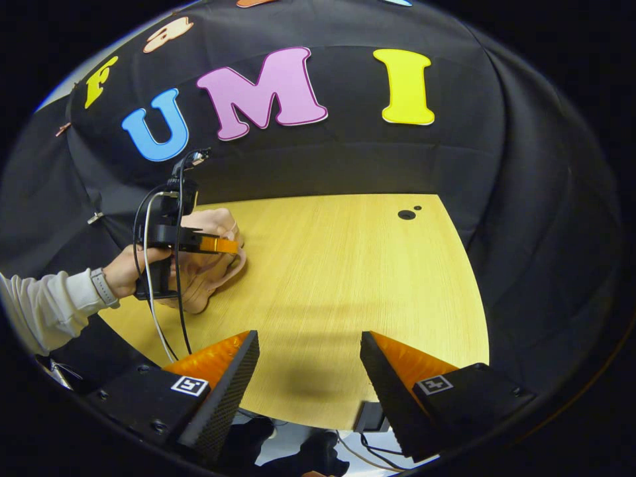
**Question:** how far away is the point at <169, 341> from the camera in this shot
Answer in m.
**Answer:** 0.373

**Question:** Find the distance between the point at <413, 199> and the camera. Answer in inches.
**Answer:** 26.0

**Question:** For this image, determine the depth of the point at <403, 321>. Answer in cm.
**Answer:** 35.1

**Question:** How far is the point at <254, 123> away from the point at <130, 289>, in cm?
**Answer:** 57.9

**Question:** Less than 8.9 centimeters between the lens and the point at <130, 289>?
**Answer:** No

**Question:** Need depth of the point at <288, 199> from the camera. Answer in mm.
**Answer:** 793

